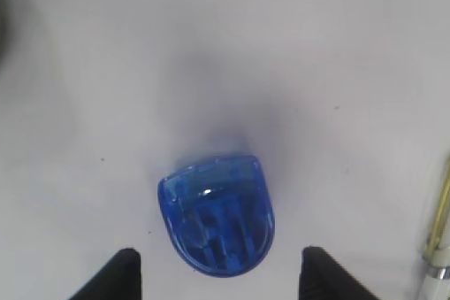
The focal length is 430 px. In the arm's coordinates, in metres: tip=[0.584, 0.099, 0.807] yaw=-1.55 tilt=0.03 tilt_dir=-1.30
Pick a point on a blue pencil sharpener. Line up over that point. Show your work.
Blue pencil sharpener: at (216, 207)
Where the gripper would land: (218, 231)
Error right in the picture: about -0.001 m
Error up in the picture: about 0.008 m
Picture right, in the arm's axes = (cos(yaw), sin(yaw)) = (cos(-1.55), sin(-1.55)) = (0.021, -1.000)
Picture up, in the arm's axes = (-sin(yaw), cos(yaw)) = (1.000, 0.021)
Move = error right * picture right + error up * picture up = -0.001 * (0.021, -1.000) + 0.008 * (1.000, 0.021) = (0.008, 0.001) m
Target = tip + move = (0.584, 0.099) + (0.008, 0.001) = (0.592, 0.100) m
Length of the move = sqrt(0.008^2 + 0.001^2) = 0.008 m
Already lined up (within 0.02 m)? 0.008 < 0.02, so yes
